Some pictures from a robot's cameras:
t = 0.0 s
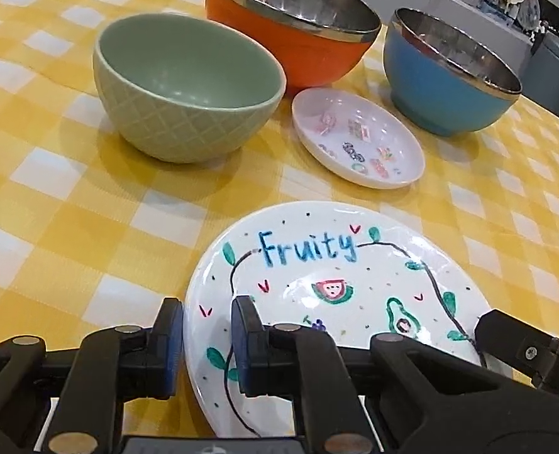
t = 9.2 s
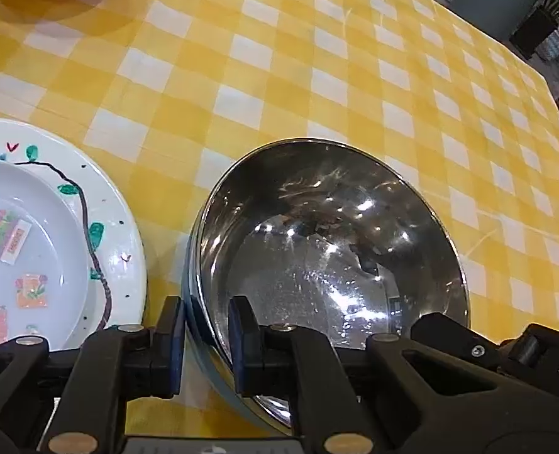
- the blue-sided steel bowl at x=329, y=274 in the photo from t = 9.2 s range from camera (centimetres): 20
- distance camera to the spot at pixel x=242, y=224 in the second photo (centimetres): 19
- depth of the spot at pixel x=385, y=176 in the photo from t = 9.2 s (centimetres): 21
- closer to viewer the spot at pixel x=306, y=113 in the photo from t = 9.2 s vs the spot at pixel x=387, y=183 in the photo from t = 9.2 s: spot at pixel x=387, y=183 in the photo from t = 9.2 s
